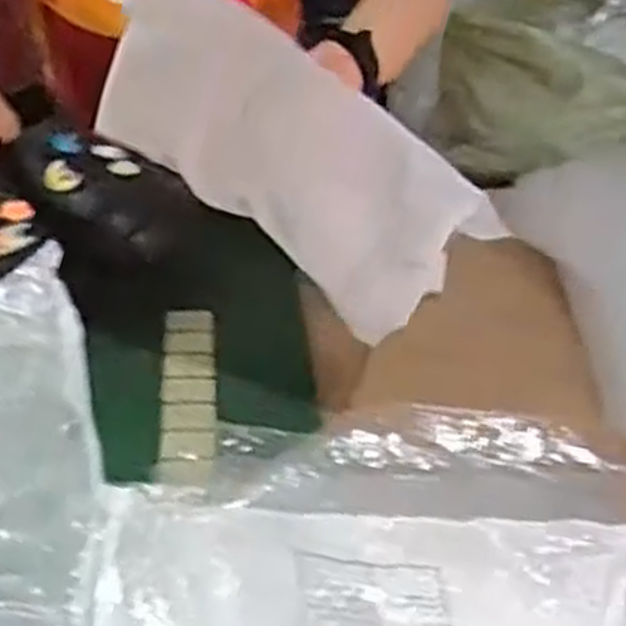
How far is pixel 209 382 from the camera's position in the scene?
74.4 centimetres

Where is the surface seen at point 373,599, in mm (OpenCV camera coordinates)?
(30, 144, 495)

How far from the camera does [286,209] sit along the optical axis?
2.255 ft

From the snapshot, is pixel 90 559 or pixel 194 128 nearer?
pixel 90 559

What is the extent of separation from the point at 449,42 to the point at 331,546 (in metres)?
0.736

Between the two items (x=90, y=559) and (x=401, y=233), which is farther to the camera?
(x=401, y=233)

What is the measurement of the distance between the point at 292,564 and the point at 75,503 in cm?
11.8

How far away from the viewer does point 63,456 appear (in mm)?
529

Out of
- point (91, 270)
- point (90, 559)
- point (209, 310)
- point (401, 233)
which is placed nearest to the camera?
point (90, 559)

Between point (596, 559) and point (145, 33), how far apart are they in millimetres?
436

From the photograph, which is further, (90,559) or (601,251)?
(601,251)

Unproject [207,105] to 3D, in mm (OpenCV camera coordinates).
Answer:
(-72, -142, 685)

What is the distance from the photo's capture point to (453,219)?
24.91 inches

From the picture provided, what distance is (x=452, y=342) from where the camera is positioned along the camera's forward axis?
0.809 metres

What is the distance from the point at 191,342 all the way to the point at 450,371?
208mm

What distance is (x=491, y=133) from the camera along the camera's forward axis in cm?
105.2

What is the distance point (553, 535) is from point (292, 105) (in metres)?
0.317

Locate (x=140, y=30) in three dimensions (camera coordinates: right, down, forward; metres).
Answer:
(-0.116, -0.189, 0.671)

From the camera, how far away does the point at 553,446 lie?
0.645 meters

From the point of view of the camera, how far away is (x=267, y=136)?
67.3cm

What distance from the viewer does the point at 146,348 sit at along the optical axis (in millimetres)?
784

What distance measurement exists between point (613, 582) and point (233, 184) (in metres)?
0.367

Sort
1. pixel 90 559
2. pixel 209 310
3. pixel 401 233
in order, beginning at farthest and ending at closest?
pixel 209 310 → pixel 401 233 → pixel 90 559
